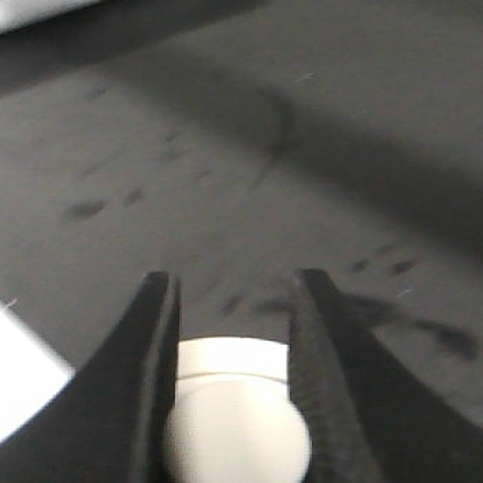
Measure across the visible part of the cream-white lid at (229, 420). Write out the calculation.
Real span ≈ 1.5 cm
Edge pixels: (167, 420), (304, 420)
Span in the image = 304 − 167 = 137 px
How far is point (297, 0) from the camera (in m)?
0.837
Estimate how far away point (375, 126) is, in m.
0.590
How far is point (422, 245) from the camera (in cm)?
46.1
